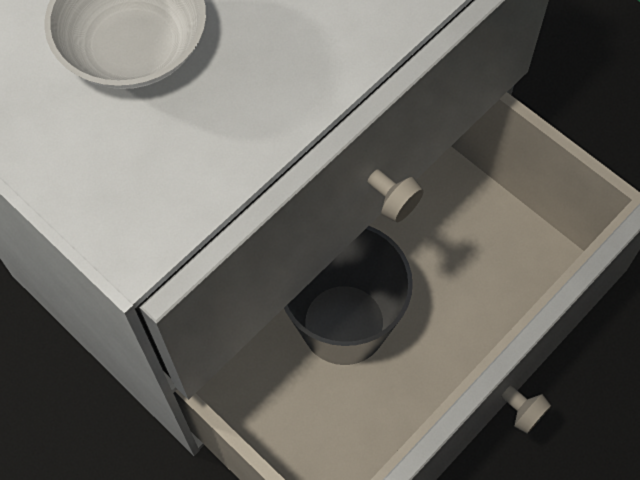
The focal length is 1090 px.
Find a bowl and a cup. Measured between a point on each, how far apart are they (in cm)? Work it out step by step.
Bowl: pixel (123, 38), depth: about 57.6 cm
Cup: pixel (354, 300), depth: about 80.8 cm
Offset in the image plane: about 20.0 cm
Depth offset = 80.8 - 57.6 = 23.2 cm
Distance = sqrt(offset in the image plane^2 + depth offset^2) = sqrt(20.0^2 + 23.2^2) = 30.6 cm
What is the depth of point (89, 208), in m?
0.539
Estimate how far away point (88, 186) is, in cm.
54.4
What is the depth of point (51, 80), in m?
0.570
